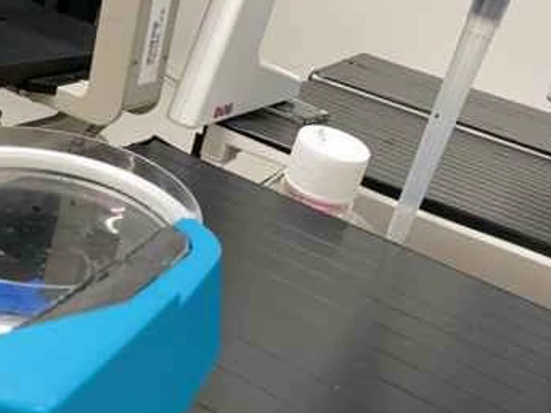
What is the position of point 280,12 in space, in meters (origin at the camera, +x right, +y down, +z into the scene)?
(0.007, -0.308, 1.129)

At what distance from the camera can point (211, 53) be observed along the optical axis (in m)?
0.385

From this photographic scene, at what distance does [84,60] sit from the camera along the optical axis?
1.358 feet

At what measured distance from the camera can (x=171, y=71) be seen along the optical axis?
1.179 meters

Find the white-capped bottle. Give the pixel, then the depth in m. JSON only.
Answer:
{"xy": [326, 169], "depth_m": 0.342}

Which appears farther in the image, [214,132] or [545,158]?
[545,158]

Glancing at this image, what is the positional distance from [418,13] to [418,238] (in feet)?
2.338

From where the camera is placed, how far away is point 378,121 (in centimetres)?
55.7

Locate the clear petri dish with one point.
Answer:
(31,192)

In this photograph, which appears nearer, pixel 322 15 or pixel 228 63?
pixel 228 63

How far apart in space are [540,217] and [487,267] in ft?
0.240

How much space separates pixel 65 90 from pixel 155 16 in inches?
2.40

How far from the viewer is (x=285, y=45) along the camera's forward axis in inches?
44.85

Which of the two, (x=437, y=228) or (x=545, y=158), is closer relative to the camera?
(x=437, y=228)

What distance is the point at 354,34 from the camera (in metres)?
1.094

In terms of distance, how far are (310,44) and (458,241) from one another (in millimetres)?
765

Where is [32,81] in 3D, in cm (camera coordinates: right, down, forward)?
(-12.6, -6.6, 38.0)

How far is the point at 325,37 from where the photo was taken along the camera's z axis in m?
1.112

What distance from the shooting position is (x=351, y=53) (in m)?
1.103
